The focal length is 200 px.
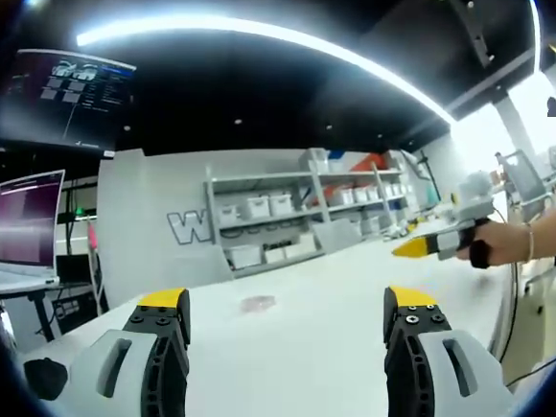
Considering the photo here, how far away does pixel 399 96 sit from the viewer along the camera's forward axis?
270.9cm

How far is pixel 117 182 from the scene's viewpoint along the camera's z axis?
2166 millimetres

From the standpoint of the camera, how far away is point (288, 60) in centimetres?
192.3

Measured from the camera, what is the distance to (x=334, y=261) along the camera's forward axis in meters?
0.97

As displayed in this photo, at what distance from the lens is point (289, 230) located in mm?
3232

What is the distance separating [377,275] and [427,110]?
14.812ft

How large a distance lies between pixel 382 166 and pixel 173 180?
4.54 metres

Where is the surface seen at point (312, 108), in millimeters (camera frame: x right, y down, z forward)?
(522, -1513, 2802)

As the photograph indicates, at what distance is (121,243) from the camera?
201.8 cm

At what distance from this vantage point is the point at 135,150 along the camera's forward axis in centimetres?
242.9

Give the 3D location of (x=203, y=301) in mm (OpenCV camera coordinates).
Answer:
(-266, 331, 638)

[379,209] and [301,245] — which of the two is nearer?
[301,245]

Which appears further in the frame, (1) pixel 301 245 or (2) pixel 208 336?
(1) pixel 301 245

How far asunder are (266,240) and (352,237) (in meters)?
1.57

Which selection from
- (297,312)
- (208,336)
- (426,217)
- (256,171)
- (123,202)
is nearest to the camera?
(208,336)

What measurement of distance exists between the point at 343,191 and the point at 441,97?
9.906ft

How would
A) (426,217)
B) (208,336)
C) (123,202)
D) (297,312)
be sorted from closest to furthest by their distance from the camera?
1. (208,336)
2. (297,312)
3. (426,217)
4. (123,202)

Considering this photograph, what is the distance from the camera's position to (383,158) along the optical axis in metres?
4.53

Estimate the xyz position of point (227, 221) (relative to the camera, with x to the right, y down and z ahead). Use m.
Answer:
(-0.616, 0.165, 2.441)

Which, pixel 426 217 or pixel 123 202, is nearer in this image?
pixel 426 217

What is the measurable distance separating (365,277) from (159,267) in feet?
8.42

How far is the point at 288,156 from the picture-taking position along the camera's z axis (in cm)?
372.4

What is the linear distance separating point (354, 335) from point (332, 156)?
4226 mm
